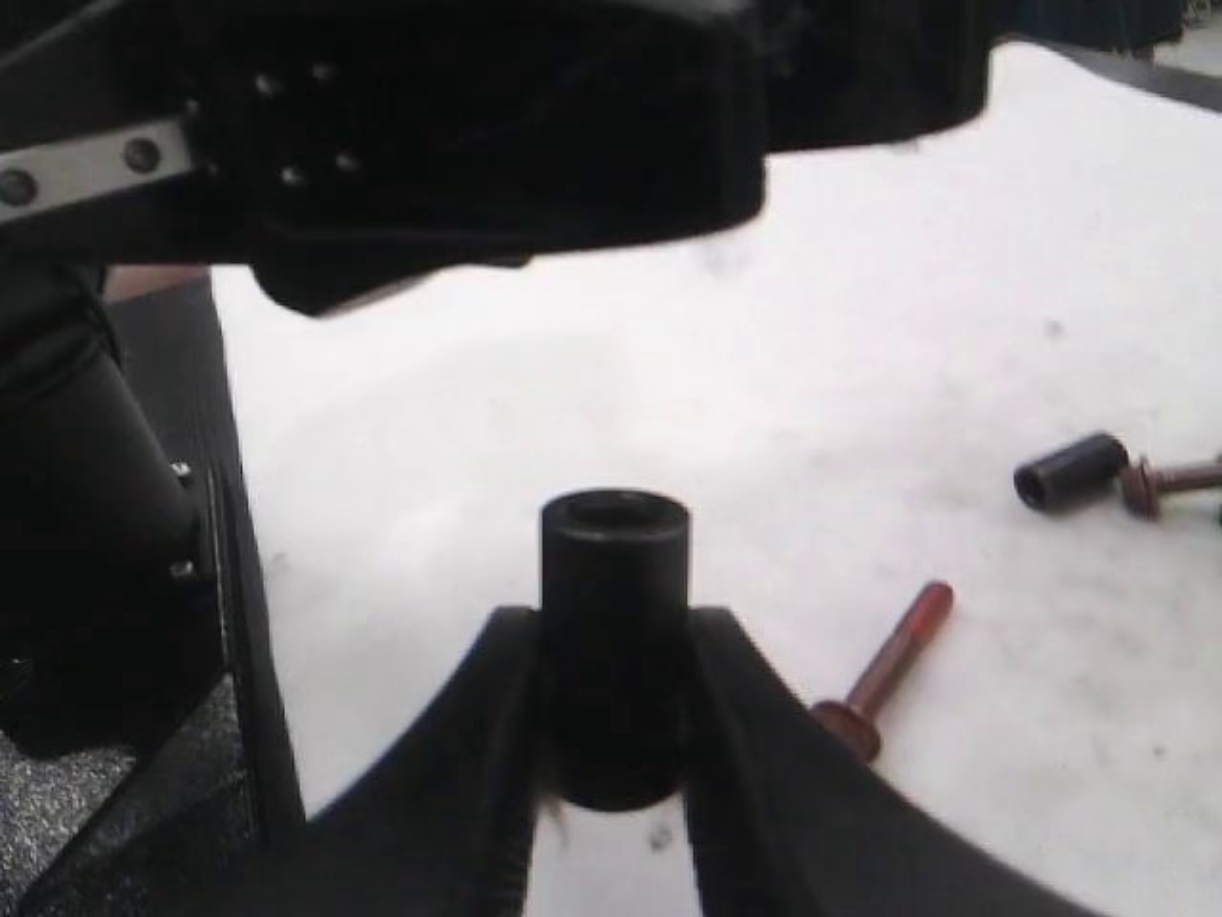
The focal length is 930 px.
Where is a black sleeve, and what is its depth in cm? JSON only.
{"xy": [613, 553], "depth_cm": 10.3}
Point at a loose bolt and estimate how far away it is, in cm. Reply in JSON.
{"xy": [883, 669], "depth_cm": 26.6}
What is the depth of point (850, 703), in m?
0.257
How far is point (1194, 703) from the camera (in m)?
0.251
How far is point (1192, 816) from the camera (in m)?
0.226
